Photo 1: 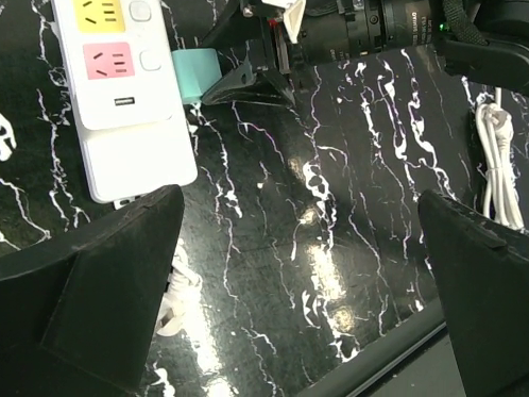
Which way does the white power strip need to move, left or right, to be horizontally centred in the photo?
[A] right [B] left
A
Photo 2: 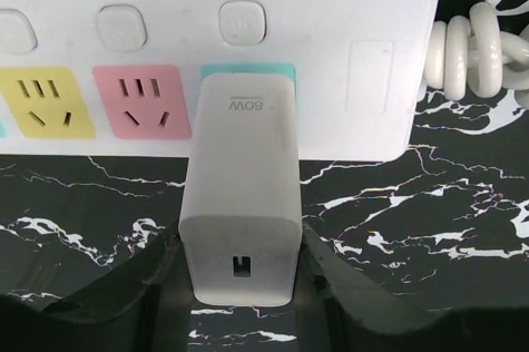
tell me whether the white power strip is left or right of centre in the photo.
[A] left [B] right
A
